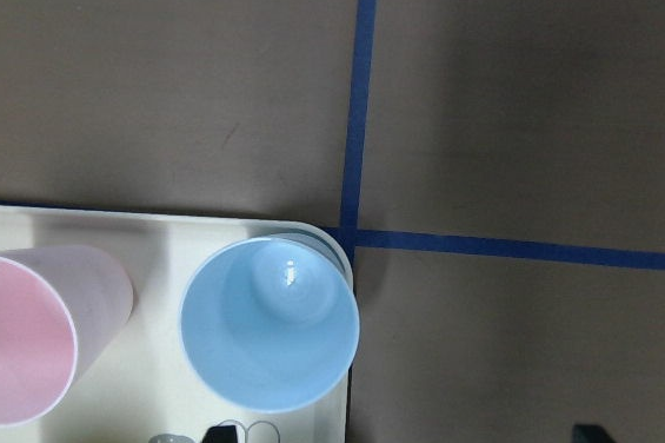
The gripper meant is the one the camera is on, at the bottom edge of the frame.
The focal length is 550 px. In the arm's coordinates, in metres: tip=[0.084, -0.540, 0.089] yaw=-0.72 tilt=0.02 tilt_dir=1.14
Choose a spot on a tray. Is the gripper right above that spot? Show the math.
Tray: at (135, 415)
Going straight down, the gripper lands at: (395, 335)
Error right in the image: about -0.132 m
Error up in the image: about -0.039 m
Image right, in the arm's axes = (cos(yaw), sin(yaw)) = (cos(-0.72), sin(-0.72)) = (0.752, -0.659)
Image up, in the arm's axes = (-sin(yaw), cos(yaw)) = (0.659, 0.752)
Move = error right * image right + error up * image up = -0.132 * (0.752, -0.659) + (-0.039) * (0.659, 0.752) = (-0.125, 0.058) m
Goal = tip + move = (0.084, -0.540) + (-0.125, 0.058) = (-0.041, -0.482) m
Distance to move = sqrt((-0.125)^2 + 0.058^2) = 0.138 m
Lined up (within 0.02 m)? 0.138 >= 0.02, so no
